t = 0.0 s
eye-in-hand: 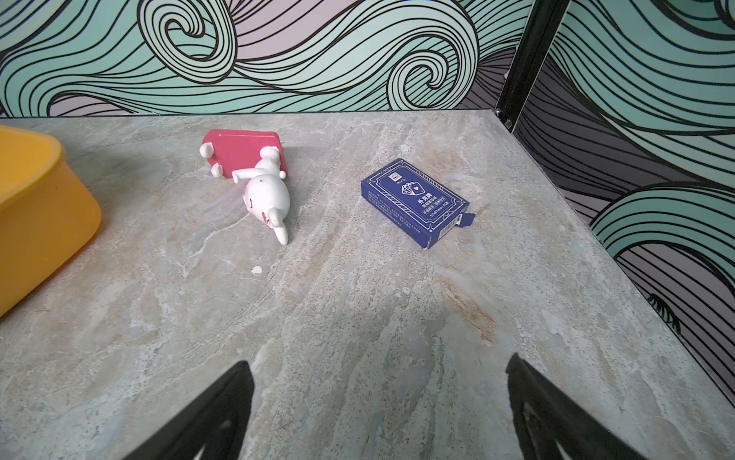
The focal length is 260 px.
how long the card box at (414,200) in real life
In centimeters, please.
About 9.5cm
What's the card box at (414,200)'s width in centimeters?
About 6.2cm
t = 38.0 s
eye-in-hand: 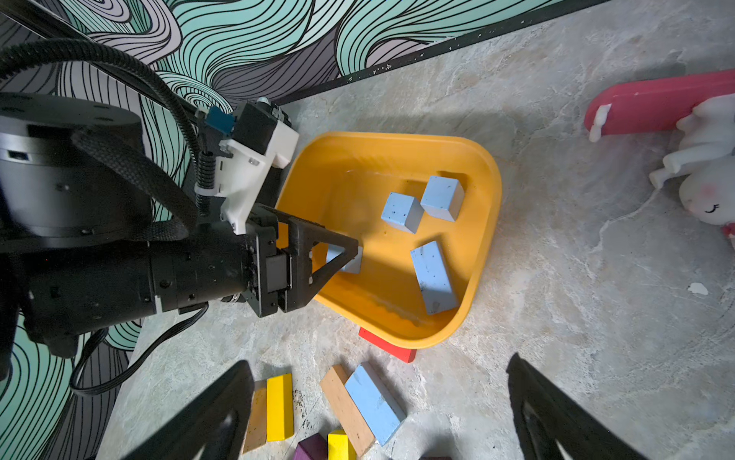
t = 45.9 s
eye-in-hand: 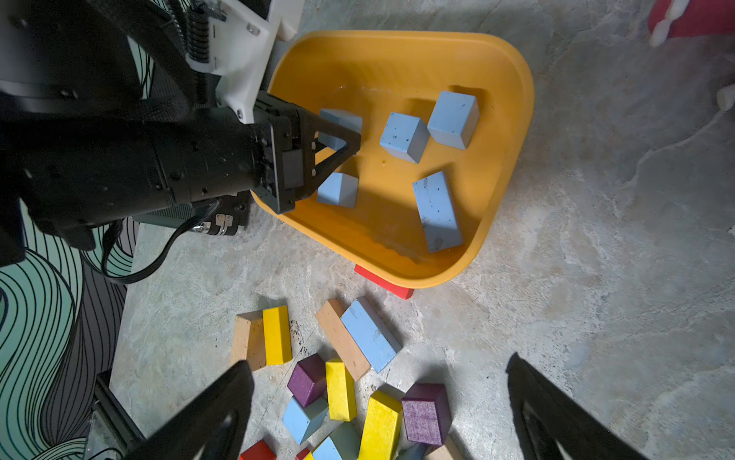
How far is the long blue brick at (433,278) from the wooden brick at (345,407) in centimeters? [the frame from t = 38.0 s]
About 14.8cm
